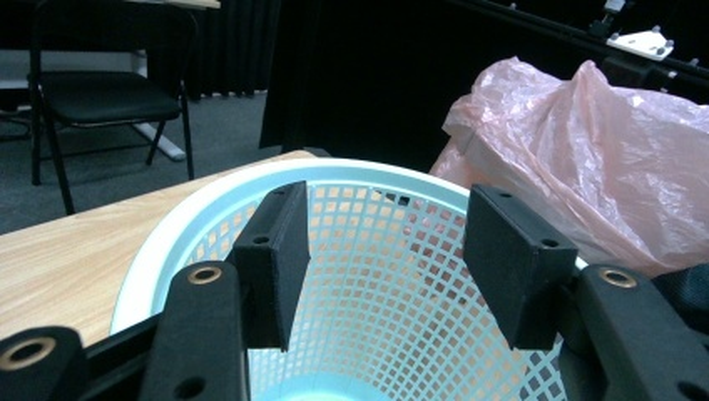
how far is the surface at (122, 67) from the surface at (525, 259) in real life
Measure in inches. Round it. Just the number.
84

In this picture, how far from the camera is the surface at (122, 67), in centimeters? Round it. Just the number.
174

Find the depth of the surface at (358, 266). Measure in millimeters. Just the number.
261

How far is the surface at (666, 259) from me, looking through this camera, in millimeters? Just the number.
236

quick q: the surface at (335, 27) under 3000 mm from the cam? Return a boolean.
True

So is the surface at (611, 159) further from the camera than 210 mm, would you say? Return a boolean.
True

